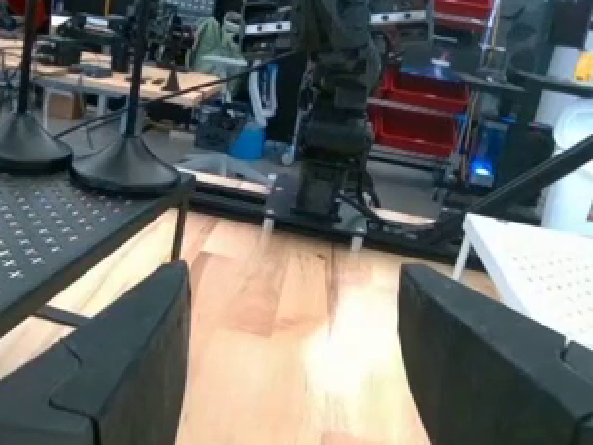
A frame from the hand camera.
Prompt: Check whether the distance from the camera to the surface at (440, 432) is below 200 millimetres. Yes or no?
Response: Yes.

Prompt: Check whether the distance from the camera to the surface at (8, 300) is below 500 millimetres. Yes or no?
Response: Yes.

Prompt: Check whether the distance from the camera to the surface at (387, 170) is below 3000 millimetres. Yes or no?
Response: No.

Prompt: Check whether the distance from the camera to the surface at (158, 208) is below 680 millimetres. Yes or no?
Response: Yes.

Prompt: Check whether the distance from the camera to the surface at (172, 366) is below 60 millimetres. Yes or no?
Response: No.

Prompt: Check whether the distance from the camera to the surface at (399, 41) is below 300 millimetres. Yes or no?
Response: No.

